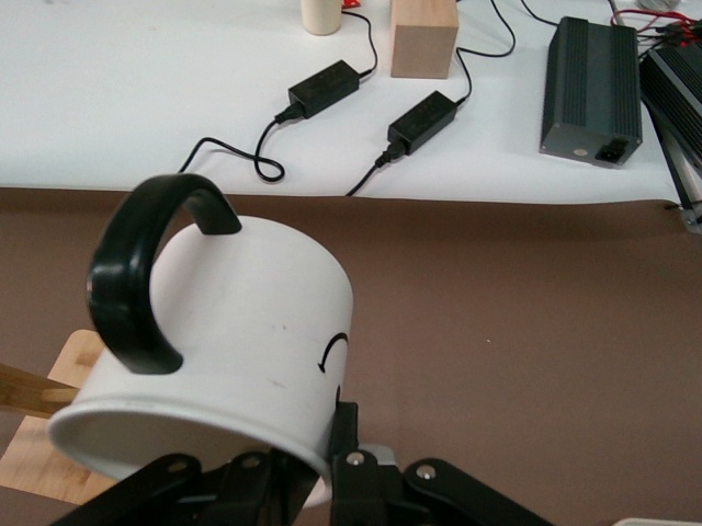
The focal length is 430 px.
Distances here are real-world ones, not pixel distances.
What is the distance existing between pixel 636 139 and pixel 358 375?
0.488 meters

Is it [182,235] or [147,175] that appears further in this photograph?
[147,175]

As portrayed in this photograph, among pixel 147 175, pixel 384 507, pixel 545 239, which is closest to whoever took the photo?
pixel 384 507

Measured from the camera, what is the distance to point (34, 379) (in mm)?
301

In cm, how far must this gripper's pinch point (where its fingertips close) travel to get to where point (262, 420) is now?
5.2

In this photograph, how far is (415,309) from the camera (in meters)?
0.505

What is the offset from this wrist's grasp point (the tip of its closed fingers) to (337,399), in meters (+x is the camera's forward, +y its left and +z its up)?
(-0.010, -0.004, 0.014)

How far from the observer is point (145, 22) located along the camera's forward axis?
2.424 ft

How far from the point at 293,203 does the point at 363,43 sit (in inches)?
13.80

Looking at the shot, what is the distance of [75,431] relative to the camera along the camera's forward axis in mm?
140

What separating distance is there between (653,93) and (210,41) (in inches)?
28.61

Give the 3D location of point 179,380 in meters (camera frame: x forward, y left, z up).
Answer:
(0.116, 0.048, -0.031)

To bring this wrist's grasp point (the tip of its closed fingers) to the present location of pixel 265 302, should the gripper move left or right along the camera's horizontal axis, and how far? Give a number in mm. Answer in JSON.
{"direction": "left", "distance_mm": 19}

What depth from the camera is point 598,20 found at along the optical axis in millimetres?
764

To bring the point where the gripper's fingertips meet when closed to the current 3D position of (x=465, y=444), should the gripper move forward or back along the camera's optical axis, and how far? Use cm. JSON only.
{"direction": "forward", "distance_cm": 27.6}

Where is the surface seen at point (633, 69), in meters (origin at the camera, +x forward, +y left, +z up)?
(0.636, -0.421, 0.299)

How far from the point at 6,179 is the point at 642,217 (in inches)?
34.52

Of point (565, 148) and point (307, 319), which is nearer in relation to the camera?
point (307, 319)

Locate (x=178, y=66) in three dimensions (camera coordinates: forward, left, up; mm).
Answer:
(691, 289, 330)

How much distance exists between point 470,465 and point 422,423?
2.40 inches

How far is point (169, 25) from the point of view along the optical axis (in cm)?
73.6

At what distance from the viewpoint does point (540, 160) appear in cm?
61.8

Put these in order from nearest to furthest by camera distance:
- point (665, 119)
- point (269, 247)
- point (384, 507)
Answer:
point (384, 507) < point (269, 247) < point (665, 119)

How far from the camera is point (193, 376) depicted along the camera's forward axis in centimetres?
11.8

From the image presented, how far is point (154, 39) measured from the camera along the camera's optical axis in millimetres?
719

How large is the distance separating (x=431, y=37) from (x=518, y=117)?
179 millimetres
